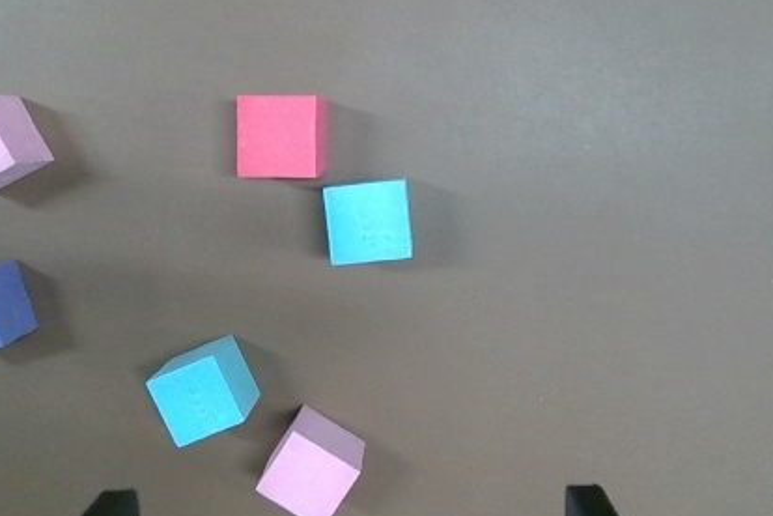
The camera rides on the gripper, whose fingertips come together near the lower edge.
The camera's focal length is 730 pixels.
With respect to the gripper tips, the lateral displacement of the red block @ x=279, y=128 is 0.076 m to the left.
Measured from the fingertips, the light blue block @ x=370, y=230 is 0.382 m away.
In my own camera frame, to point at the red block @ x=279, y=128 I have to go up.
